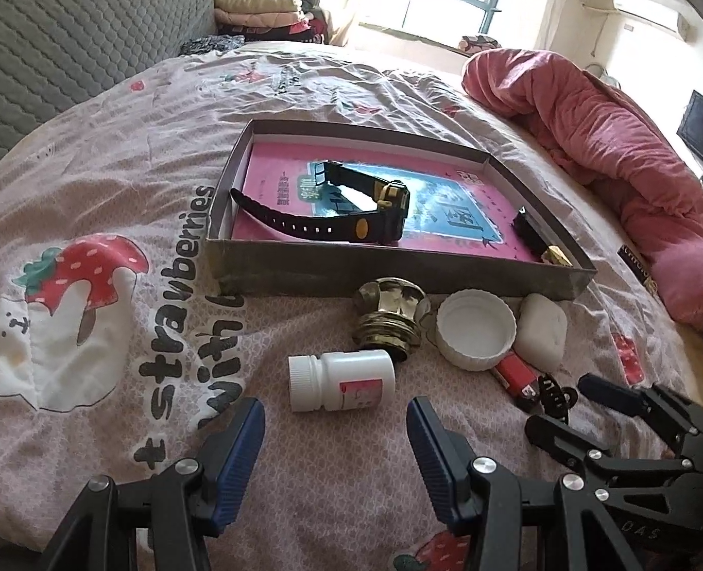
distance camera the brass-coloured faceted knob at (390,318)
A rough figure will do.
Roughly 157 millimeters
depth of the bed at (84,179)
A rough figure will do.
Roughly 202 millimeters
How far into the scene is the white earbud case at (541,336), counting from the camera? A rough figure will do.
Roughly 191 millimeters
